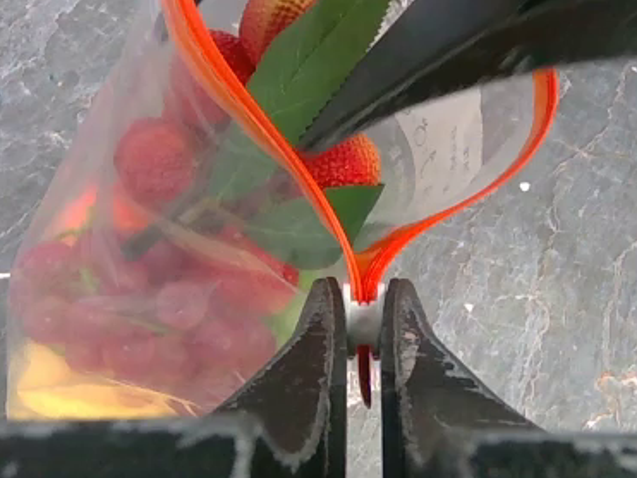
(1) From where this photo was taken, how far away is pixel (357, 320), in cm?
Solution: 13.0 cm.
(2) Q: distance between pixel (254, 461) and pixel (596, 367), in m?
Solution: 0.384 m.
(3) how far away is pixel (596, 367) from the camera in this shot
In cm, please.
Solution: 38.1 cm.
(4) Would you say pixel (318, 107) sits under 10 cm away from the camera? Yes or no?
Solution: No.
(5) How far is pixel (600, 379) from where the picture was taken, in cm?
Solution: 37.8 cm.
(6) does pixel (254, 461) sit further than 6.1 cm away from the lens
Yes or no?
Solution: No.
